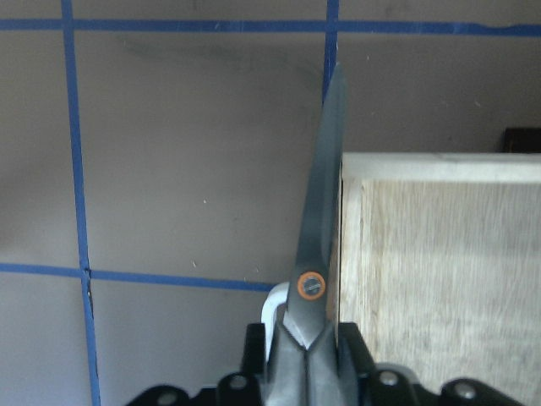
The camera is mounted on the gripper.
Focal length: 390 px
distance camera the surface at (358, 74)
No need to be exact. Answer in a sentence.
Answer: In this image, the depth of the surface at (358, 74) is roughly 0.34 metres.
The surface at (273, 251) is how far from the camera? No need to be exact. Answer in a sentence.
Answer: The camera is separated from the surface at (273, 251) by 0.38 metres.
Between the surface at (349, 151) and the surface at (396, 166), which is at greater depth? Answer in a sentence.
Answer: Comparing the surface at (396, 166) and the surface at (349, 151), the more distant object is the surface at (349, 151).
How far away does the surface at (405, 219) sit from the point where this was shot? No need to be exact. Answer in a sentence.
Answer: From the viewpoint of this photo, the surface at (405, 219) is 0.24 metres away.
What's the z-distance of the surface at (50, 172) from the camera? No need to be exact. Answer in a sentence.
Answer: The surface at (50, 172) lies at roughly 0.38 metres from the camera.
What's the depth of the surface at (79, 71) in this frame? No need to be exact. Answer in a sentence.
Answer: Seen from the camera, the surface at (79, 71) lies at a depth of 0.36 metres.
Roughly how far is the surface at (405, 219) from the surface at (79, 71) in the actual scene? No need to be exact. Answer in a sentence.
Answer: Measured point to point, the surface at (405, 219) and the surface at (79, 71) are 0.32 metres apart.
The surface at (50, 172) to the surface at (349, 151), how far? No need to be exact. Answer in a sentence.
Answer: The surface at (50, 172) and the surface at (349, 151) are 0.29 metres apart.
